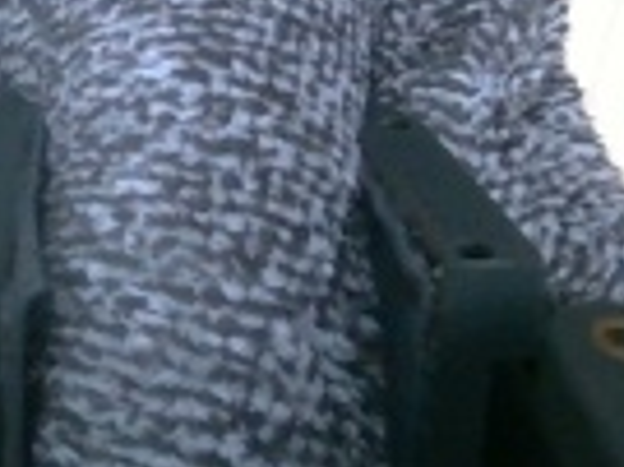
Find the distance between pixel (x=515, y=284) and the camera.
75 millimetres
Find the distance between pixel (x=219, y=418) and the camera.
70 millimetres
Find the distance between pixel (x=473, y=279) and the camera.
74 millimetres
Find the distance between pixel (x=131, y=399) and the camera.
70 millimetres
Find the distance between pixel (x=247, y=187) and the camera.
76 millimetres
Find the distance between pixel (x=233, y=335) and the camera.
72 millimetres
